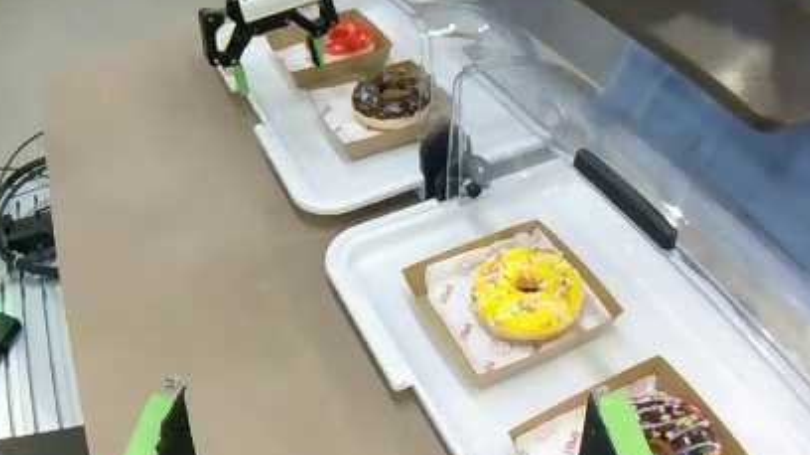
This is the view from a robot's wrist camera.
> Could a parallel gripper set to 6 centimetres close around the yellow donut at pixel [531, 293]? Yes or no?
No.
